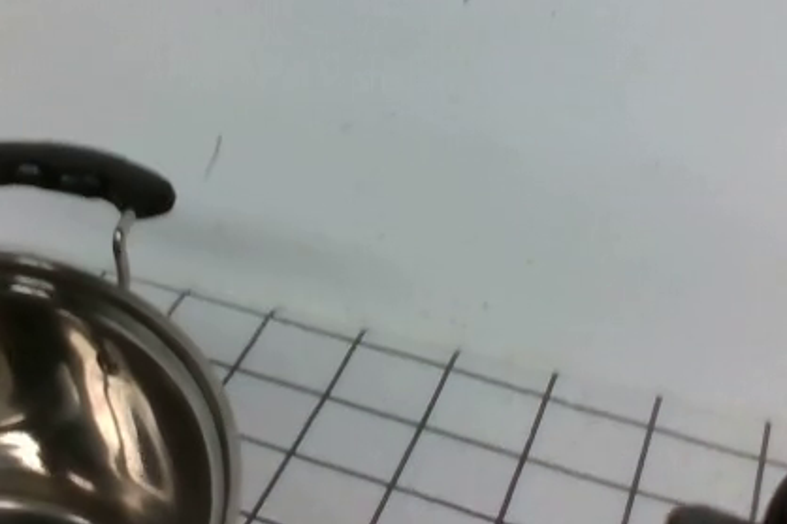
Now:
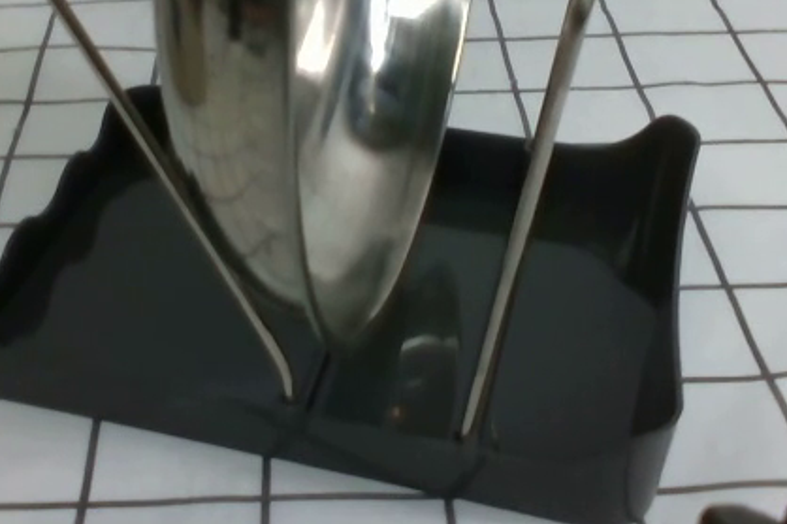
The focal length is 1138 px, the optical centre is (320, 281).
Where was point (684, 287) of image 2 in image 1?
out of view
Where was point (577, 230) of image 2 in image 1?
out of view
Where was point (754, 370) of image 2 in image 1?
out of view
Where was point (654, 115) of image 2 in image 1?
out of view
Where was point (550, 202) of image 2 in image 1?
out of view
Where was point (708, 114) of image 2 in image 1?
out of view
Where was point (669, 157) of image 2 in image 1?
out of view
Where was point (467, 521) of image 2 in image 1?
out of view
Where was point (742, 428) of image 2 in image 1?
out of view
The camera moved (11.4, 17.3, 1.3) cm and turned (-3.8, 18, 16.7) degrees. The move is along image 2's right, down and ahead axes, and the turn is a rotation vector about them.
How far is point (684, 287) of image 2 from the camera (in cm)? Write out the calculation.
Same point in image 1: out of view, so can't triangulate
Depth by eye ≈ 37.4 cm
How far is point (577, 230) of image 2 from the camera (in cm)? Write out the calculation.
Same point in image 1: out of view, so can't triangulate
Depth by eye ≈ 39.1 cm
